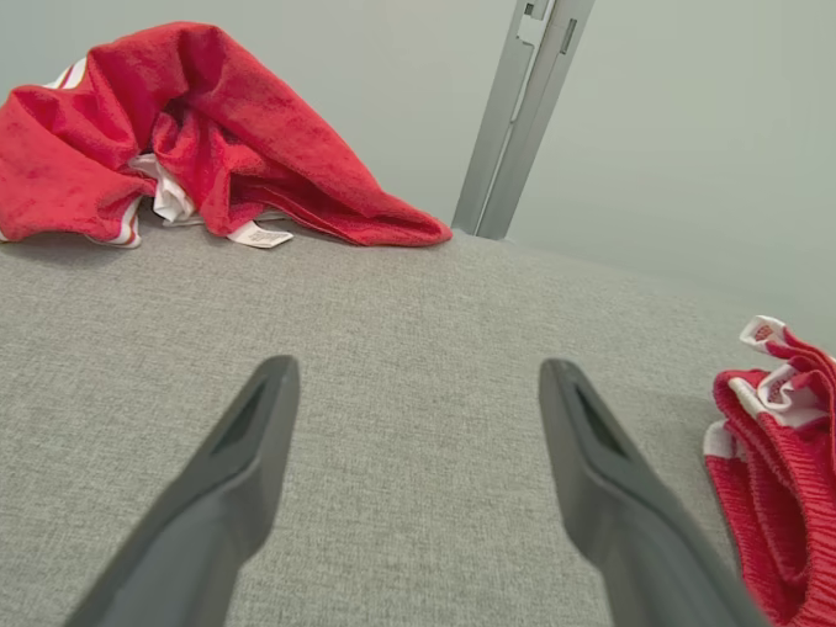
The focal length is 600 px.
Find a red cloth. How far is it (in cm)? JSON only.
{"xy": [168, 95], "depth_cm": 32.5}
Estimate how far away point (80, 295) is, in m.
0.277
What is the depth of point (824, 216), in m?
0.738
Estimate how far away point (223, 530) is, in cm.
7.6
